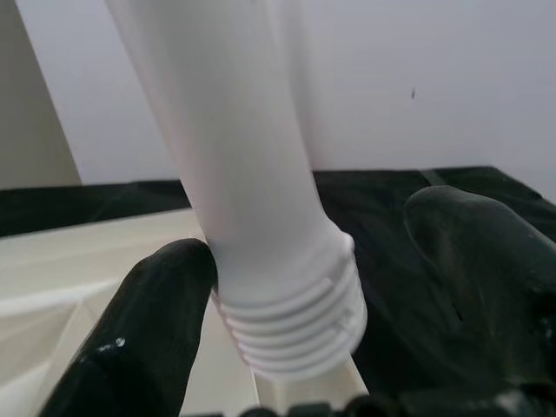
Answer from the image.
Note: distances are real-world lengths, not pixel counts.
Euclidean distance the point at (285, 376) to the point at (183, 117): 3 inches
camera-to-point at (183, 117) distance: 3 inches
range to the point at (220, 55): 3 inches
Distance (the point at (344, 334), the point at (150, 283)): 2 inches
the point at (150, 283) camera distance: 3 inches
